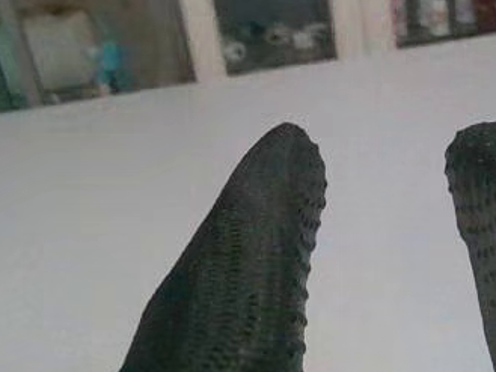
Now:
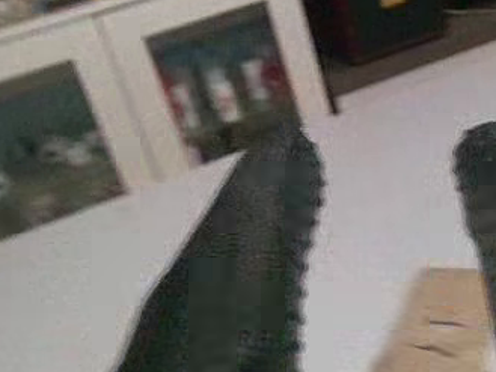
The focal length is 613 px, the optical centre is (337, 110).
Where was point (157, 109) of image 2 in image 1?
[383, 10]
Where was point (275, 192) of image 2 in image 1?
on the gripper
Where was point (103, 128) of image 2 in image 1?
[332, 14]
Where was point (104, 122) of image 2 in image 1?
[334, 10]
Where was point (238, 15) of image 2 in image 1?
out of view
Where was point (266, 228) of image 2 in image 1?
on the gripper
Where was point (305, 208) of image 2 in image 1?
on the gripper
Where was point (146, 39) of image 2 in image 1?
out of view
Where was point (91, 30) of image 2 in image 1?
out of view
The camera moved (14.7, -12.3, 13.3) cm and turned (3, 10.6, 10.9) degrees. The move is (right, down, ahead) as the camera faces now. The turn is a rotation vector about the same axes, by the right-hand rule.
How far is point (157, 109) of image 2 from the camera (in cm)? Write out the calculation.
Same point in image 1: (383, 10)
Lens distortion: small
With the camera's turn undone = (383, 10) rotated by (-3, -10.6, -10.9) degrees = (253, 46)
Parallax in x = 253 − 157 = 96 px
Pixels from centre = 253 − 337 = -84 px
Depth = (focal length × move right − pixels from centre × move ahead) ÷ parallax = (613 × 14.7 − (-84) × 13.3) ÷ 96 = (9011.1 − (-1117.2)) ÷ 96 = 10128.3 ÷ 96 = 105.5 cm
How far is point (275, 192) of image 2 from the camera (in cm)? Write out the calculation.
Same point in image 1: it moves with the camera, so can't triangulate
Depth by eye ≈ 7.7 cm
